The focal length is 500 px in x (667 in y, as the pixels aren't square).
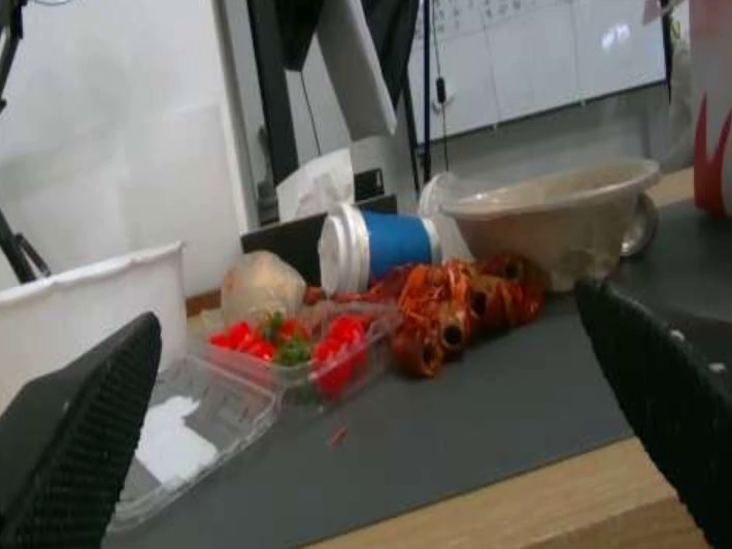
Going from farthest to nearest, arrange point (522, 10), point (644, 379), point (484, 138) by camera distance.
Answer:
1. point (484, 138)
2. point (522, 10)
3. point (644, 379)

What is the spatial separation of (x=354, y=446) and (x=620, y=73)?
3.03 metres

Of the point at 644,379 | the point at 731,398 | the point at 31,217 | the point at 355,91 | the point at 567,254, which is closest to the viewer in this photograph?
the point at 731,398

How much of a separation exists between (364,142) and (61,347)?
253.6 centimetres

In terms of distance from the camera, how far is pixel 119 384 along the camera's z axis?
3.65 inches

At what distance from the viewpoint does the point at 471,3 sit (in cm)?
262.9

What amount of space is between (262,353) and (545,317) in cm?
21.0

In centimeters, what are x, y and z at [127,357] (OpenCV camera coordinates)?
(-4.7, 1.2, 9.6)

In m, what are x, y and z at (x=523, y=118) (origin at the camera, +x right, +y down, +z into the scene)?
(0.839, -0.624, 2.742)

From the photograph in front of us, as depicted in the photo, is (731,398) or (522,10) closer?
(731,398)

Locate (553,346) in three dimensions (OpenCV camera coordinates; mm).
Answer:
(120, 34, 331)

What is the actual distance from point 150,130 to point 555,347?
1.981 ft

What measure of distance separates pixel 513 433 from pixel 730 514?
0.17 meters

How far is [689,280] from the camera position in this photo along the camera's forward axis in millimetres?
390

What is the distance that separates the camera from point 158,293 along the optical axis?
0.45m

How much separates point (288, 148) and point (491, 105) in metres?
2.01

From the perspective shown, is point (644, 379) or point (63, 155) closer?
point (644, 379)

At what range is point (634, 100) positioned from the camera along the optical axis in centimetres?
320.9

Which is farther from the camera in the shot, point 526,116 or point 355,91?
point 526,116

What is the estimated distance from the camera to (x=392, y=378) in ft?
1.12

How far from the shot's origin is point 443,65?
2638mm

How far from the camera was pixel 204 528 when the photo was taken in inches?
8.90

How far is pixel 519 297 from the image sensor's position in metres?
0.38
